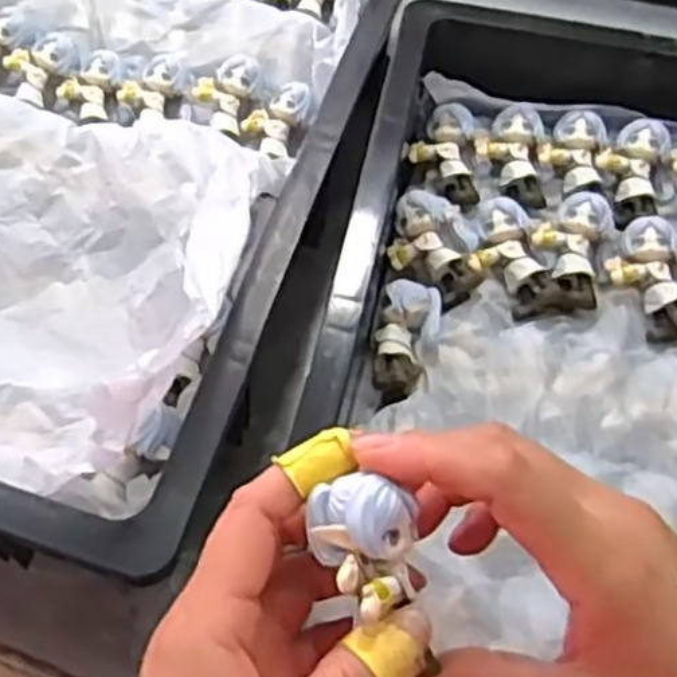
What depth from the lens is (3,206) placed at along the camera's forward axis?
0.438 metres

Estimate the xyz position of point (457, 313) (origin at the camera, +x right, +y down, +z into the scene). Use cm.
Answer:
(5.8, -1.5, 45.7)

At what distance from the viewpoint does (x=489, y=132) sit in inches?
19.91

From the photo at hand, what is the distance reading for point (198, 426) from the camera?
347 mm

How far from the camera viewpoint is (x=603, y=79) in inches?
20.84

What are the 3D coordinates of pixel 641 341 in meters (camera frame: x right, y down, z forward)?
(0.148, -0.001, 0.461)

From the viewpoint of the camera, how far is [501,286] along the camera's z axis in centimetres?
46.5

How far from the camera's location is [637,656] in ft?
0.861

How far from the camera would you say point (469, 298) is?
0.462m

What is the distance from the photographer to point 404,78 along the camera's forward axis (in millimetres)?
459

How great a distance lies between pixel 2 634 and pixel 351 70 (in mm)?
317

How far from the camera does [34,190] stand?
442 millimetres

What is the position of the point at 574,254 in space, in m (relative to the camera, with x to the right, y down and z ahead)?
(0.118, -0.045, 0.465)

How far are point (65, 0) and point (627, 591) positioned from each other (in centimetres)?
45.3

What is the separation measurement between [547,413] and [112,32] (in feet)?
1.090

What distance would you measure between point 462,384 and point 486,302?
4.6 cm
